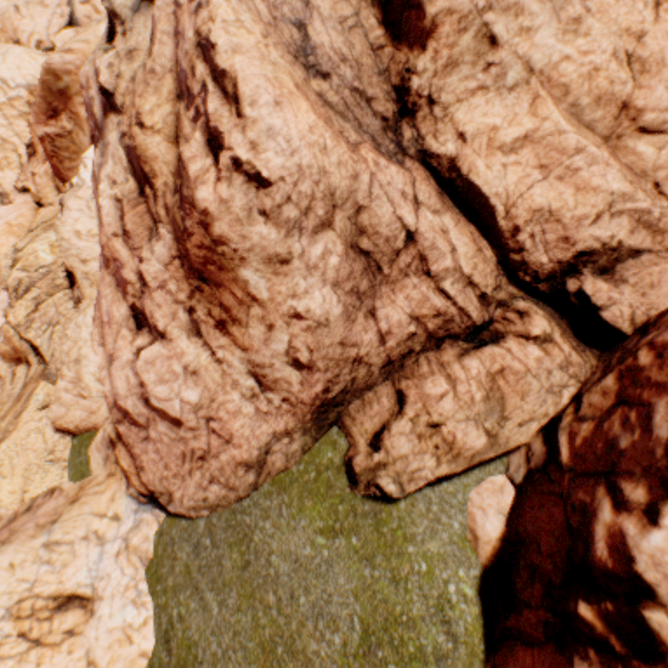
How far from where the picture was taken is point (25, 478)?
1173cm

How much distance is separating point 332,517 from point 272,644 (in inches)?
62.9

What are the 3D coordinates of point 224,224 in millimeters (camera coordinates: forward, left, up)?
(6156, 1208, 1246)

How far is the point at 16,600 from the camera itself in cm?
916

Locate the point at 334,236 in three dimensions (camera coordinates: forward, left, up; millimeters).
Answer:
(6259, -8, 1135)

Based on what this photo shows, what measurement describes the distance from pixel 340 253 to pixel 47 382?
8130mm

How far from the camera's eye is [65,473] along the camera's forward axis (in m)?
11.5

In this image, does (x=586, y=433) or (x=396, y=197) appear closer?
(x=586, y=433)

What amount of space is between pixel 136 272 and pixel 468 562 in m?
5.64

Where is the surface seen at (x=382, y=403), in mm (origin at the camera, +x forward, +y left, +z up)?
(7202, -632, -827)

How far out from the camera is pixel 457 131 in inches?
250

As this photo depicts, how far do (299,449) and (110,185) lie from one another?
479 cm

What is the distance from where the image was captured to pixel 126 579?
9339 millimetres

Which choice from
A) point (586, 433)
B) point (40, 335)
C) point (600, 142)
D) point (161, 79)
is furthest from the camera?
point (40, 335)

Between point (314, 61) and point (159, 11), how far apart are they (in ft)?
9.93

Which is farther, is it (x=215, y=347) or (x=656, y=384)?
(x=215, y=347)

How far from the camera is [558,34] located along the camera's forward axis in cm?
576

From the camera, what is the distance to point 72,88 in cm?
1184

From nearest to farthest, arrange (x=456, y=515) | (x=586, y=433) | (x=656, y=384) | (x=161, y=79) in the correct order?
(x=656, y=384) → (x=586, y=433) → (x=456, y=515) → (x=161, y=79)

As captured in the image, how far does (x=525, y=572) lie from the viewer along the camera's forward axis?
6.05 metres

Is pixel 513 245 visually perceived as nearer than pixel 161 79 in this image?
Yes

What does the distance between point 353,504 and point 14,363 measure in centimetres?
950

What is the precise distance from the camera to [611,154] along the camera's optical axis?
235 inches
